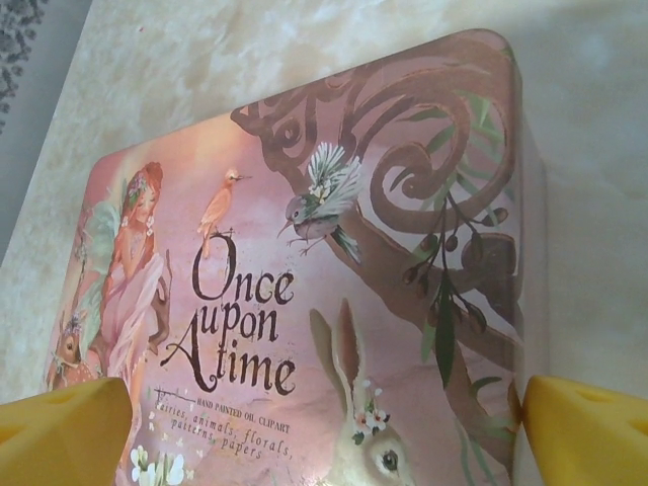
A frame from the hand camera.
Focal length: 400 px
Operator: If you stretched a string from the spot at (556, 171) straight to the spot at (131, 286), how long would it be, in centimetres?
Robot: 20.0 cm.
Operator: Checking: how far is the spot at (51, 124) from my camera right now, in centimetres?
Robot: 57.7 cm.
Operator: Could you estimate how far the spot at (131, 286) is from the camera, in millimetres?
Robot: 190 mm.
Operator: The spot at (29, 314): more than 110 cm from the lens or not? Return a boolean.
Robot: False
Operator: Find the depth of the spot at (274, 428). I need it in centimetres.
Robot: 12.3 cm.
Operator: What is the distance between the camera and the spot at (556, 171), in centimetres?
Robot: 17.1 cm.
